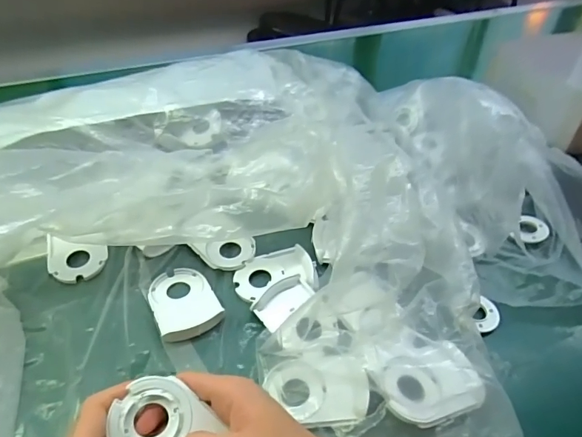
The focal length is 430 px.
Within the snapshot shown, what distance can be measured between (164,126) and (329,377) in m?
0.341

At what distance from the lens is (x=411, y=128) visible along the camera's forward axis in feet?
1.855

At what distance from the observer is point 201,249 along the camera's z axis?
455mm

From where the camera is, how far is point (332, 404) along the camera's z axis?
1.107 feet

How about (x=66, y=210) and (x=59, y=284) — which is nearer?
(x=66, y=210)

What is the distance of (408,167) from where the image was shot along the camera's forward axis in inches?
20.19

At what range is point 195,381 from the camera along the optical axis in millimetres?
290

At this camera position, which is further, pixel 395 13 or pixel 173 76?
pixel 395 13

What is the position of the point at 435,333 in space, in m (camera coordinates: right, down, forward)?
(0.119, 0.095, 0.356)

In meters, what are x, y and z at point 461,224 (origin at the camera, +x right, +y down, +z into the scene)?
(0.195, 0.006, 0.490)

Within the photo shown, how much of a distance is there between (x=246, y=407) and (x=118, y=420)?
3.17 inches

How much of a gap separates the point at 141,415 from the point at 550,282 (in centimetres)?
39.1

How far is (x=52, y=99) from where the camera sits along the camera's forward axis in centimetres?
51.8

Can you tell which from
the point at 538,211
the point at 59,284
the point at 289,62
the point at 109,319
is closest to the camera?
the point at 109,319

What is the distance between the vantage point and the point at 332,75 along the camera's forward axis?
0.655 m

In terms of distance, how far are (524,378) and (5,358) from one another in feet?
1.468

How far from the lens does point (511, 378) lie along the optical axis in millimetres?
375

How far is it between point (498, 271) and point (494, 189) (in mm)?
87

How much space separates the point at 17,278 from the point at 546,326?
51.8 centimetres

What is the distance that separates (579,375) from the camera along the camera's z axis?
0.380 m

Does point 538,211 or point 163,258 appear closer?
point 163,258

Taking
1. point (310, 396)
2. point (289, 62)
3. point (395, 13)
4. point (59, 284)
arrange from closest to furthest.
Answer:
1. point (310, 396)
2. point (59, 284)
3. point (289, 62)
4. point (395, 13)

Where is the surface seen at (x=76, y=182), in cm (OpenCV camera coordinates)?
(-19.3, -3.2, 38.6)
